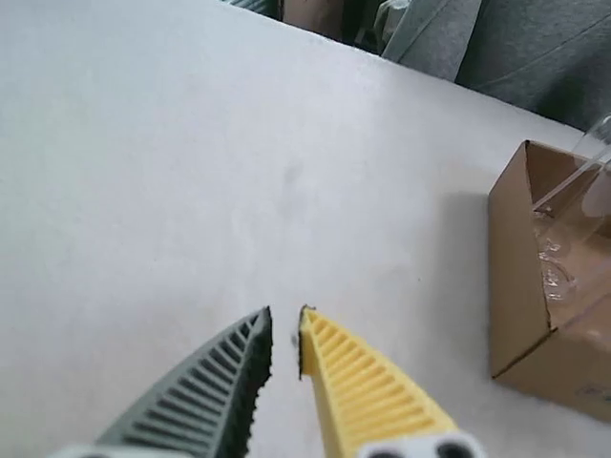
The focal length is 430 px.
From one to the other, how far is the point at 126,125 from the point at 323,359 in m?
0.20

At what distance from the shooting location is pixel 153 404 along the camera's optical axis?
8.6 centimetres

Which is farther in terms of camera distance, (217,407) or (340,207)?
(340,207)

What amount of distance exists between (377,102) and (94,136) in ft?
0.62

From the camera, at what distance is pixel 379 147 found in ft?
0.95

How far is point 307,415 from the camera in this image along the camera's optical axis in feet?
0.60

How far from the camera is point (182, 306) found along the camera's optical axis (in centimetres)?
20.1

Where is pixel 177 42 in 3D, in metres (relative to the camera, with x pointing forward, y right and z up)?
(0.304, -0.084, 0.127)

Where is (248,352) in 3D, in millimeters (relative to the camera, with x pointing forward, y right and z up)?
(107, -12, -32)

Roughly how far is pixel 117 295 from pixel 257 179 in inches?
3.84

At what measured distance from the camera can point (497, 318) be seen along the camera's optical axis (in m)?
0.22

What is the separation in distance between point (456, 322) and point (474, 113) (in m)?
0.18

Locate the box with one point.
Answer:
[535, 287]

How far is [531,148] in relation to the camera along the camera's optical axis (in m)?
0.26

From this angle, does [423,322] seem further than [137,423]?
Yes

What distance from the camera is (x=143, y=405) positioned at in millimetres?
86

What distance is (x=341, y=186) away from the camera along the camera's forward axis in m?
0.26
